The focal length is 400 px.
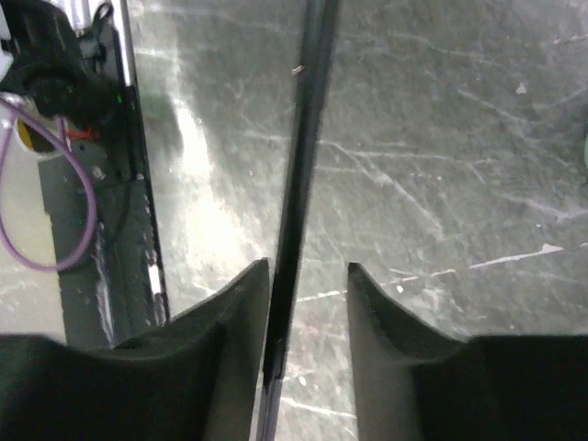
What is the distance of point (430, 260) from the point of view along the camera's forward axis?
1.378 ft

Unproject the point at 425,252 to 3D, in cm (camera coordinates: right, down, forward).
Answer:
(14.3, 3.4, 42.2)

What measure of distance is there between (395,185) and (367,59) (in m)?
0.151

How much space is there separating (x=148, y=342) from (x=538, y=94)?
48.3 cm

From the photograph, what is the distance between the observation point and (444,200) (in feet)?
1.392

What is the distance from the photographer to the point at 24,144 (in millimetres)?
500

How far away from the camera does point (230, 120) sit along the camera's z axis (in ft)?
1.542

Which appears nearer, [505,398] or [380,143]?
[505,398]

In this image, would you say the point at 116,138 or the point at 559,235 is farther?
the point at 116,138

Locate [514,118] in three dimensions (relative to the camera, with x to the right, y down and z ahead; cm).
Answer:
(24.3, -11.2, 42.1)

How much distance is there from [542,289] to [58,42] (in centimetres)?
52.5

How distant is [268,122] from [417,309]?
0.266 m

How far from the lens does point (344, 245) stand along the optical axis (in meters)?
0.435

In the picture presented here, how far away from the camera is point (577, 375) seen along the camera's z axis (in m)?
0.030

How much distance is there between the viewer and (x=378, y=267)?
42.7 cm

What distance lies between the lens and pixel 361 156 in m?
0.443

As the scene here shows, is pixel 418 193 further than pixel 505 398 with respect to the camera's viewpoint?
Yes
